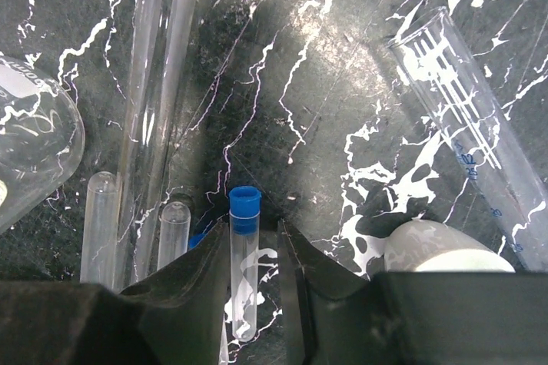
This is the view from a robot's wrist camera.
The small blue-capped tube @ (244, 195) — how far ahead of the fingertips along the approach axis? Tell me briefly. It's 0.6 centimeters.
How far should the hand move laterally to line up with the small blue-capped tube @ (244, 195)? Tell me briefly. 0.2 centimeters to the right, roughly.
